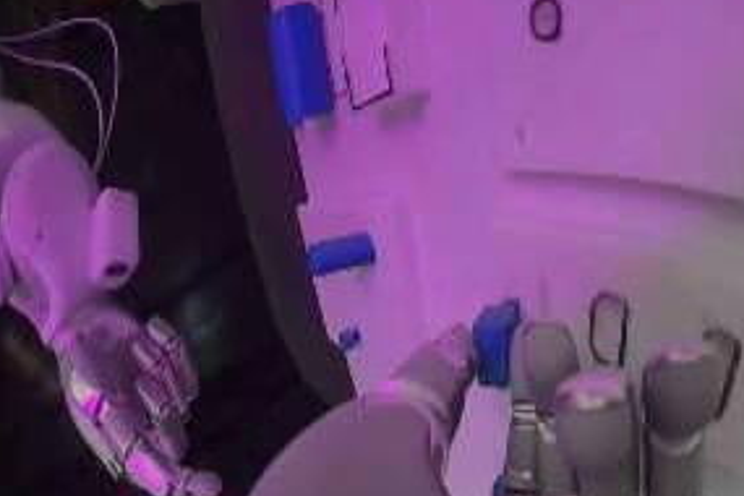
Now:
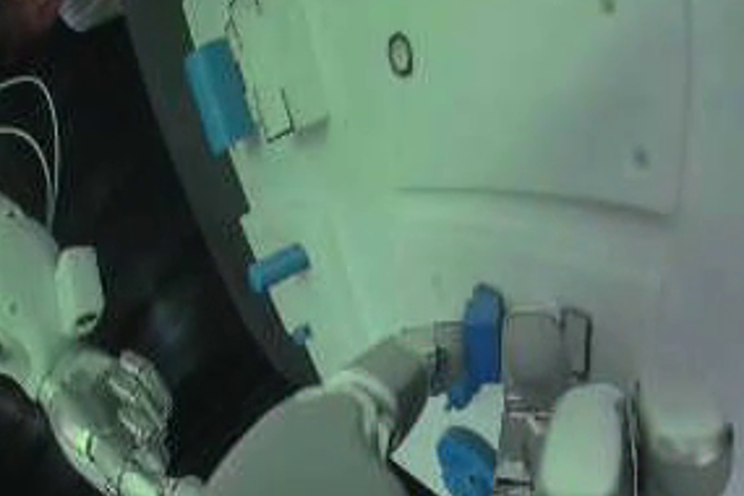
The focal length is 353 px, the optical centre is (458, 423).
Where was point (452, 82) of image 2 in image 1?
[611, 52]
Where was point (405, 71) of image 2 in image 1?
[550, 37]
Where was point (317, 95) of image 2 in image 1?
[420, 67]
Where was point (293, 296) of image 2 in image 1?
[347, 293]
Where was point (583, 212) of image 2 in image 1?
out of view
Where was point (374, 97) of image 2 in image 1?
[500, 63]
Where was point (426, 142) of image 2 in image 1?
[565, 117]
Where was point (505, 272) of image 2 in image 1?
[635, 280]
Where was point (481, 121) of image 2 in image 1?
[643, 100]
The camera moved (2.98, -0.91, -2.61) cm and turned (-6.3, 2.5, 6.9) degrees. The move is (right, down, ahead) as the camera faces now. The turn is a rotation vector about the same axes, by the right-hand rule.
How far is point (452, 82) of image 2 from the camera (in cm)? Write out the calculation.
Same point in image 1: (611, 52)
Lens distortion: too large to triangulate
Depth by eye ~ 8.8 cm
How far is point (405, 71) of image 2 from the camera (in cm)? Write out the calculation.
Same point in image 1: (550, 37)
Lens distortion: too large to triangulate
Depth by eye ~ 9.5 cm
